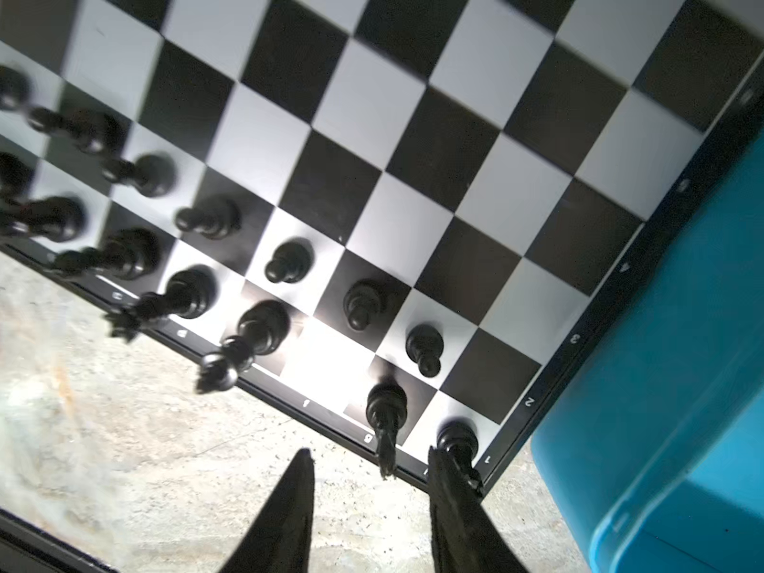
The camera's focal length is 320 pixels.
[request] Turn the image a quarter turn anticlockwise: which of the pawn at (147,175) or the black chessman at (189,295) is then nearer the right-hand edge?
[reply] The black chessman.
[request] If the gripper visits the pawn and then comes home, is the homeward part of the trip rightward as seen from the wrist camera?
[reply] Yes.
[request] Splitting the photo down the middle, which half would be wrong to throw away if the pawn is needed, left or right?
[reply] Left.
